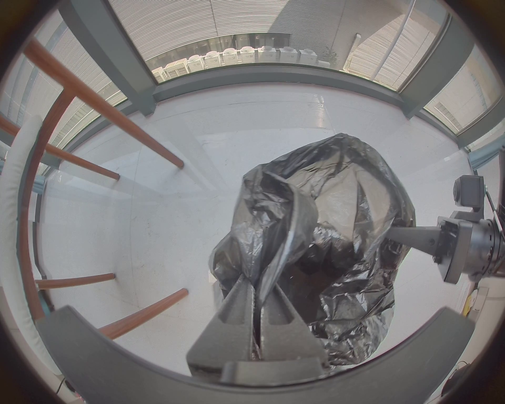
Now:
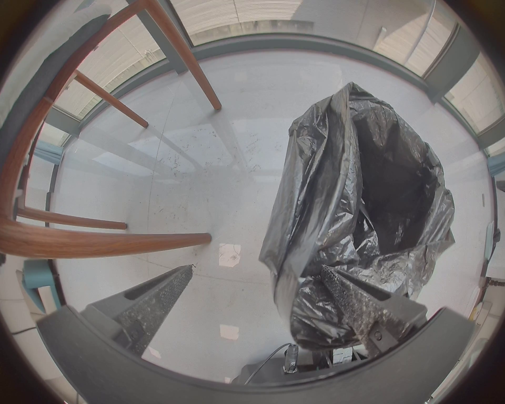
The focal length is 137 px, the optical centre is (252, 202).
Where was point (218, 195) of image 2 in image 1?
[189, 255]
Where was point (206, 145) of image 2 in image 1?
[173, 206]
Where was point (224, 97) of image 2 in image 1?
[187, 151]
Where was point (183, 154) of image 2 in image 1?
[154, 214]
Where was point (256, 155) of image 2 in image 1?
[218, 217]
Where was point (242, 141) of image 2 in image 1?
[205, 203]
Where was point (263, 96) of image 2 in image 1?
[224, 148]
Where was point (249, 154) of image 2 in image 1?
[212, 216]
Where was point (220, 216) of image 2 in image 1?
[193, 274]
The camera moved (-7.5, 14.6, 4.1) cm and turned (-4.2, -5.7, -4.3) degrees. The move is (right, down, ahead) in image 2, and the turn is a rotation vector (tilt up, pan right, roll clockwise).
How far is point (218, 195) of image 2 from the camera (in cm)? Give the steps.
Match in image 1: (189, 255)
Lens distortion: too large to triangulate
Depth by eye ~ 38.4 cm
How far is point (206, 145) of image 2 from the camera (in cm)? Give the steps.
Match in image 1: (173, 206)
Lens distortion: too large to triangulate
Depth by eye ~ 40.7 cm
